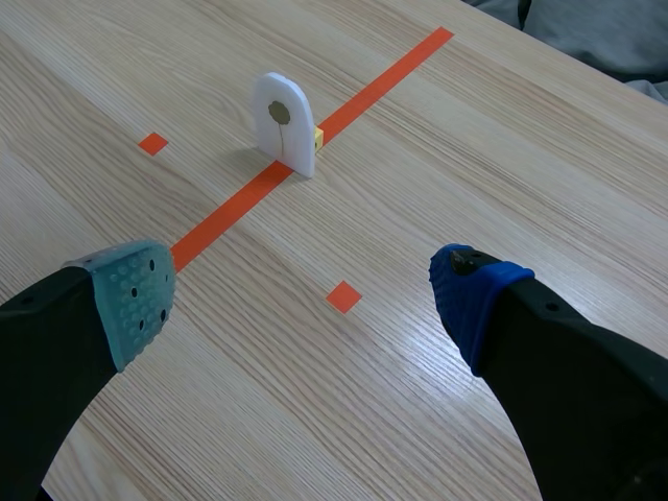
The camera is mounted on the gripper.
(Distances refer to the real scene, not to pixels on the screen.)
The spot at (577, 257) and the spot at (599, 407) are 32 centimeters apart.
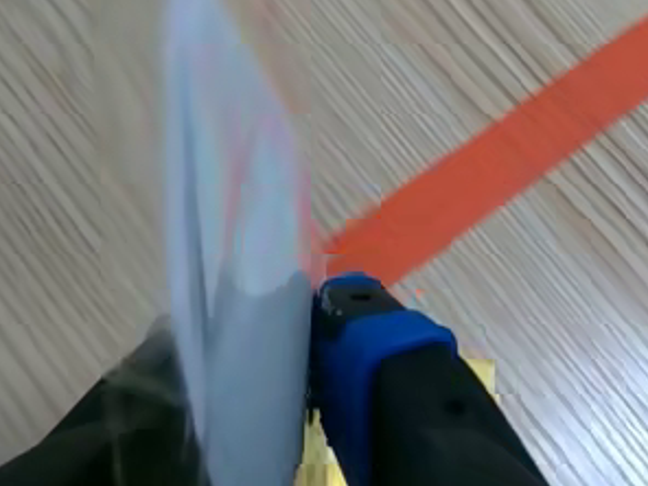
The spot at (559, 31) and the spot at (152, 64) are 12 centimeters apart.
